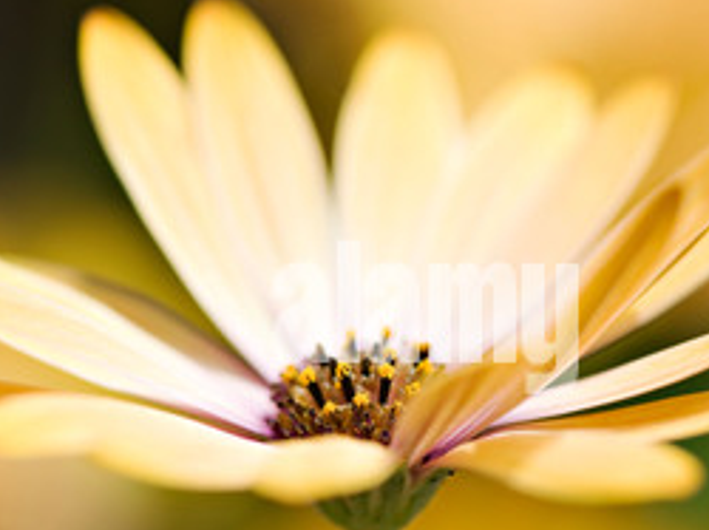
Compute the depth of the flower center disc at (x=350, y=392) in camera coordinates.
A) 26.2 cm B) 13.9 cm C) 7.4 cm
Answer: B) 13.9 cm
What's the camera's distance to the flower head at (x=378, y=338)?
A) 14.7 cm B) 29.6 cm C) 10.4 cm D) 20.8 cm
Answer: A) 14.7 cm
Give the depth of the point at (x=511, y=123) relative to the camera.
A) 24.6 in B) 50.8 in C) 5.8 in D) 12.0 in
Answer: C) 5.8 in
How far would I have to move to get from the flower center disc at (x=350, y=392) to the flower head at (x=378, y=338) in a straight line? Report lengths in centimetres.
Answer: 0.9 cm
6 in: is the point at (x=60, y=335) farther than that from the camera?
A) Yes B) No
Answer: B) No
